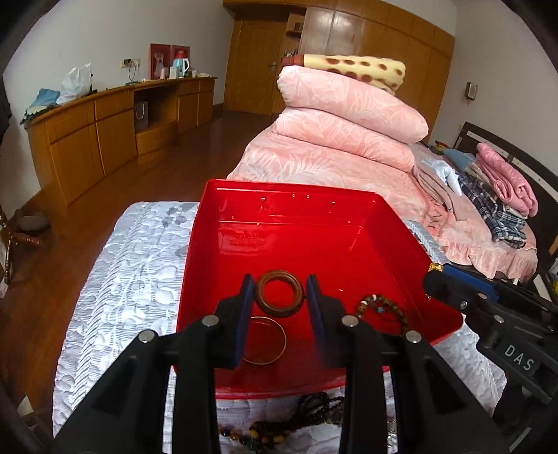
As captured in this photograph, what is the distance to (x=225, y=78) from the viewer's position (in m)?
3.155

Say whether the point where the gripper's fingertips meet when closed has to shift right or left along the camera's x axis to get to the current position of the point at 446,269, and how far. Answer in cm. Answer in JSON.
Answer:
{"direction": "right", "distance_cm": 12.9}

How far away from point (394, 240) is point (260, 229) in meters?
0.187

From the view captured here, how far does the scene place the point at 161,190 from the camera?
1162 mm

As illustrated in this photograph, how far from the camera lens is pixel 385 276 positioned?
10.45 inches

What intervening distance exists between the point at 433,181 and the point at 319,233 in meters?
0.763

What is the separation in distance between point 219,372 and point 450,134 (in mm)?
3387

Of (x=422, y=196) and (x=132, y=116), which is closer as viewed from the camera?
(x=422, y=196)

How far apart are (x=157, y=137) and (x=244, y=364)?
191.9 centimetres

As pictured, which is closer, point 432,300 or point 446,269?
point 446,269

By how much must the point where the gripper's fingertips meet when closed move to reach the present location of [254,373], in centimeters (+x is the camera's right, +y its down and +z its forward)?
(-2.2, 8.7, 2.0)

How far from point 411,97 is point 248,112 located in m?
2.742

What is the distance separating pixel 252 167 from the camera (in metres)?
0.694

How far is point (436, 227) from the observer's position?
2.246 feet

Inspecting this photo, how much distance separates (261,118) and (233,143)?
1.391 metres

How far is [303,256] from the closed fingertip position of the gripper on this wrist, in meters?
0.143

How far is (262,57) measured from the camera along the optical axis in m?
2.815

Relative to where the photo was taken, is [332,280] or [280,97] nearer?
[332,280]

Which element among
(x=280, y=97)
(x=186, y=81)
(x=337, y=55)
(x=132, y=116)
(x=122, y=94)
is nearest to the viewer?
(x=337, y=55)

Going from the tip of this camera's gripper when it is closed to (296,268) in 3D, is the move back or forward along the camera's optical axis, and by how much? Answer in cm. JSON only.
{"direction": "forward", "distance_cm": 12.4}

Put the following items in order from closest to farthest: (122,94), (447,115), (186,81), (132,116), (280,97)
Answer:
(122,94) → (132,116) → (186,81) → (447,115) → (280,97)

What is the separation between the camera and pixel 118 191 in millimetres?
1061

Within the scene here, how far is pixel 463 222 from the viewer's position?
2.124ft

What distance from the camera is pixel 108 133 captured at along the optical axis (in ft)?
3.257

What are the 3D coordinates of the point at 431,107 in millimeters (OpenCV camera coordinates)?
(2355, -1910, 2319)

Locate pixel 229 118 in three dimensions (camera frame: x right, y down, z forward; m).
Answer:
(-0.766, -1.667, 2.852)

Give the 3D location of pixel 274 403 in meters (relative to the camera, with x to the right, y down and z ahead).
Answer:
(-0.005, 0.143, 0.134)
